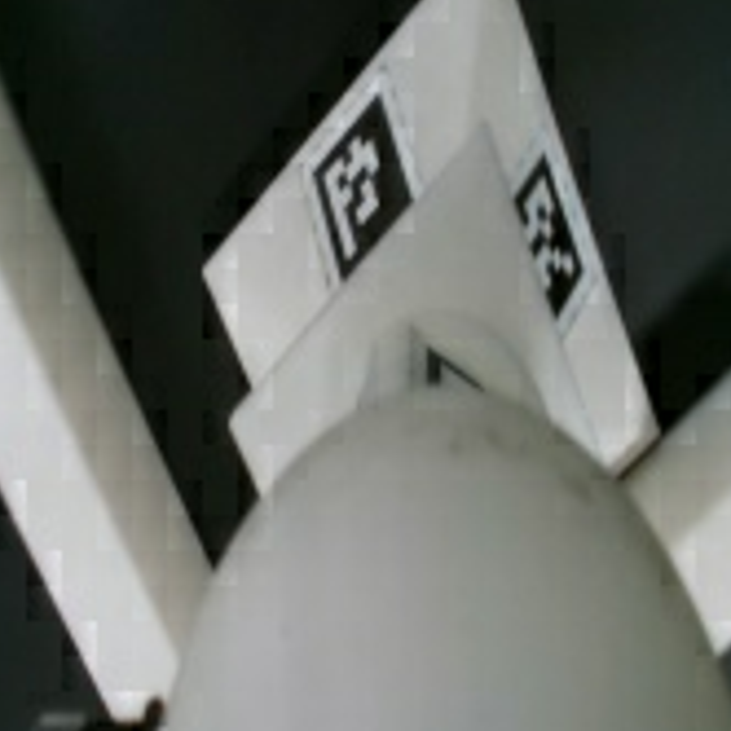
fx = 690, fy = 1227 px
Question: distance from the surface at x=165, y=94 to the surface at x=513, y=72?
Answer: Somewhere around 3 in.

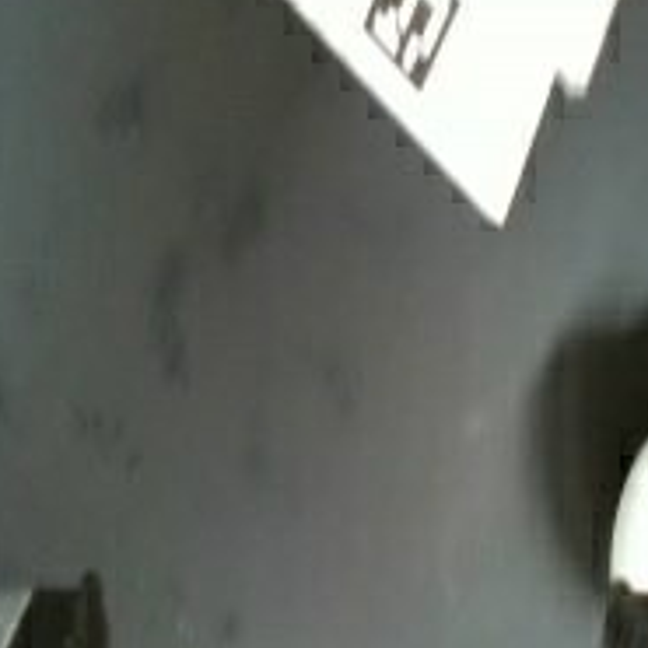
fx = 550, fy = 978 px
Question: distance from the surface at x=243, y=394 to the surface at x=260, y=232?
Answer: Somewhere around 1 in.

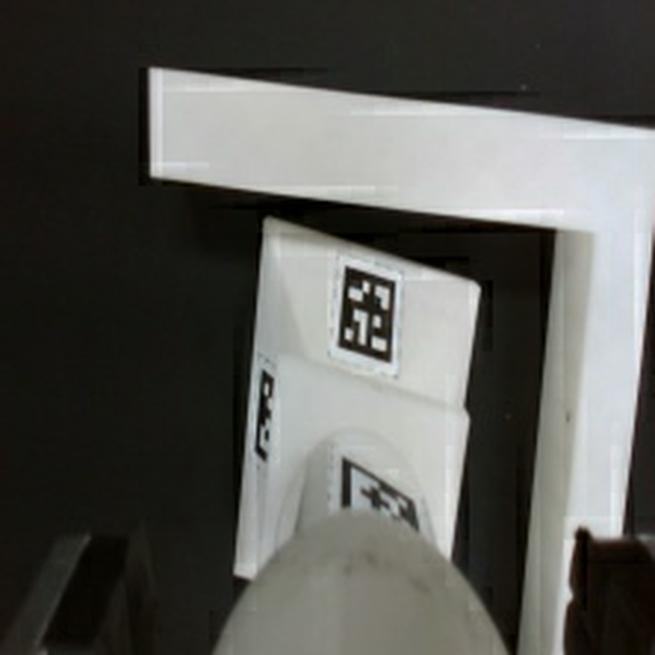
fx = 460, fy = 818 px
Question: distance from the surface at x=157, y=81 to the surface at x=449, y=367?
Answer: Somewhere around 5 in.

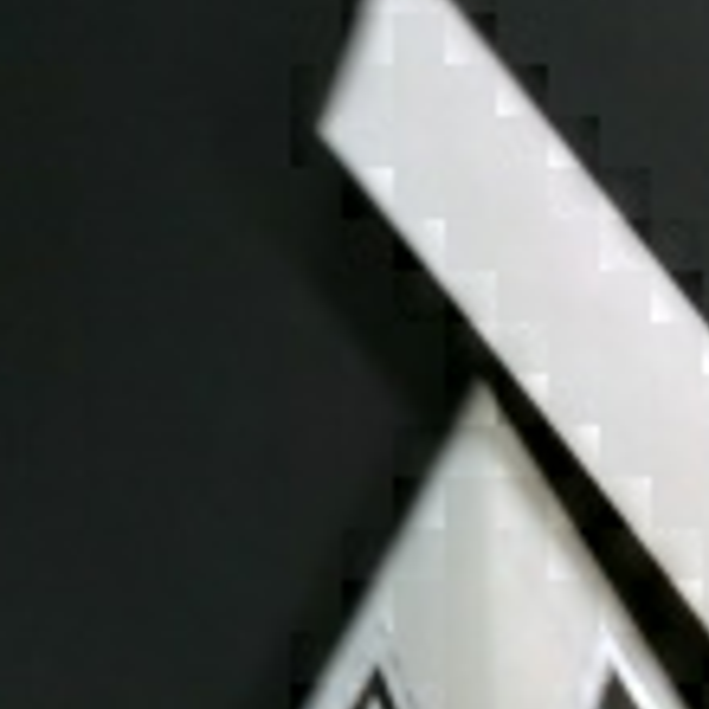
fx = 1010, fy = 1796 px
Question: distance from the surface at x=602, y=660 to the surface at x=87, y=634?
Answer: Somewhere around 4 in.

